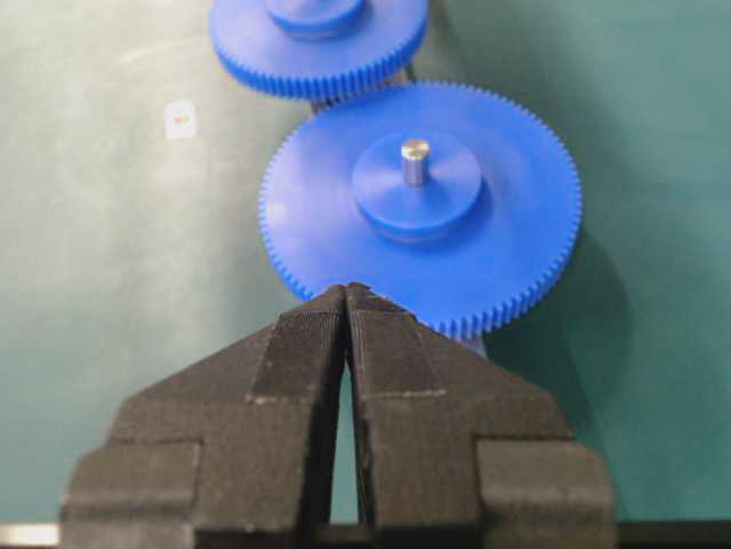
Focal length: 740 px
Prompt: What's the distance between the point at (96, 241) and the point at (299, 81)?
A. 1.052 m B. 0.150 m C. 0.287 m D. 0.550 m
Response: B. 0.150 m

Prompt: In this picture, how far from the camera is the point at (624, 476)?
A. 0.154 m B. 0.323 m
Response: B. 0.323 m

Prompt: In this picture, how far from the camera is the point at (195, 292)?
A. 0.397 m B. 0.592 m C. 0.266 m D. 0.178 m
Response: A. 0.397 m

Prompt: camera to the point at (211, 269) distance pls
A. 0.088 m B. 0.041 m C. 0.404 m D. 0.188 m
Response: C. 0.404 m

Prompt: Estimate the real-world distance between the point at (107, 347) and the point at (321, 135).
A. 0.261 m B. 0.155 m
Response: B. 0.155 m

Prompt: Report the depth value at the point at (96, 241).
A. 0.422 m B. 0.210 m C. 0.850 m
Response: A. 0.422 m

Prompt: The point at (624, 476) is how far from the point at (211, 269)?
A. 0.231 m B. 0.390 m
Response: A. 0.231 m

